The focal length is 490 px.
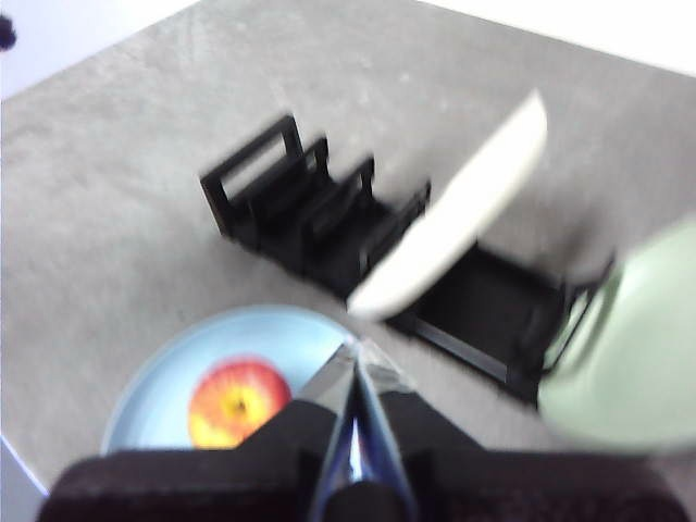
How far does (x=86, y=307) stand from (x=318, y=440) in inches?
16.89

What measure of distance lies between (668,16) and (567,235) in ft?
1.146

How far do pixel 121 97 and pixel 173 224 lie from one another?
26.3 cm

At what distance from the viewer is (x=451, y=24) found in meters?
0.725

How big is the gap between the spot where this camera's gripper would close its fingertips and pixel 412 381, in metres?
0.268

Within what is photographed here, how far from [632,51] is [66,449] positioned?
0.759 meters

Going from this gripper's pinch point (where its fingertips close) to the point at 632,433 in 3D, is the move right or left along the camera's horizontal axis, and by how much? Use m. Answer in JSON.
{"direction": "right", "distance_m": 0.140}

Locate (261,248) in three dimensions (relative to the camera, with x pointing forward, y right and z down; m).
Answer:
(0.458, -0.089, -0.010)

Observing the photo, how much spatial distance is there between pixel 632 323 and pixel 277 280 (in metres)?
0.288

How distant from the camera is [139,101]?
64.0 centimetres

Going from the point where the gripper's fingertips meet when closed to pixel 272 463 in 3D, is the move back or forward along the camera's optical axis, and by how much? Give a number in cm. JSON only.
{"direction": "back", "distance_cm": 6.7}

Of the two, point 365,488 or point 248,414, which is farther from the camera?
point 248,414

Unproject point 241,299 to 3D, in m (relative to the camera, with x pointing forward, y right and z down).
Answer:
(0.437, -0.102, 0.036)

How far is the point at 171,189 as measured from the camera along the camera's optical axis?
53.0 centimetres

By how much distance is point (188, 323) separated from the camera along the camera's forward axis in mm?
424

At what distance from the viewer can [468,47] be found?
68.2 centimetres

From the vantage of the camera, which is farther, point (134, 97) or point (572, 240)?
point (134, 97)

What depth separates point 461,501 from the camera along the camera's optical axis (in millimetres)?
53

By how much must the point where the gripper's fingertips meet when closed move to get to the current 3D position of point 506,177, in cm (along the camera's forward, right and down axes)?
(14.4, 8.0, -7.4)

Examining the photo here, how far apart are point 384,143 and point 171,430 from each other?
370 millimetres

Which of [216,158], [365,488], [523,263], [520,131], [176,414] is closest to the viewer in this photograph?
[365,488]

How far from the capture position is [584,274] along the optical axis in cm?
43.3

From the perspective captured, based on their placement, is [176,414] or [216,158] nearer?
[176,414]

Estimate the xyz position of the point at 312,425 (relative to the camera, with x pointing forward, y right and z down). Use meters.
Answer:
(0.087, -0.008, 0.029)

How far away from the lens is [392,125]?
58.2 centimetres

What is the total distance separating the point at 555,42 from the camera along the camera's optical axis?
68.0cm

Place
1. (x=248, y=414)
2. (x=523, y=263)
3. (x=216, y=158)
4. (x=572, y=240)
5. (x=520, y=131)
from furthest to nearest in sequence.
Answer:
(x=216, y=158)
(x=572, y=240)
(x=523, y=263)
(x=248, y=414)
(x=520, y=131)
